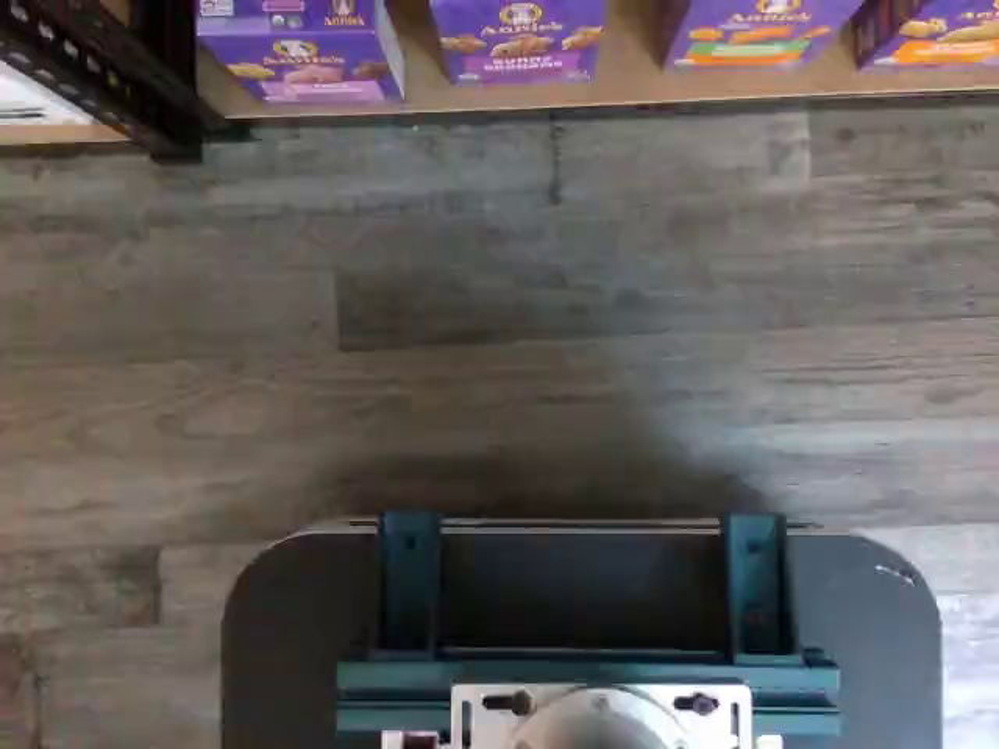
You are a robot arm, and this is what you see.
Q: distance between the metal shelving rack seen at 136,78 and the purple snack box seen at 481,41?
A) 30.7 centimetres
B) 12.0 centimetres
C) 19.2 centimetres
A

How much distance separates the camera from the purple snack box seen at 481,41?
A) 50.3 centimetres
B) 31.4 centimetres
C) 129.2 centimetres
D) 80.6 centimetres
D

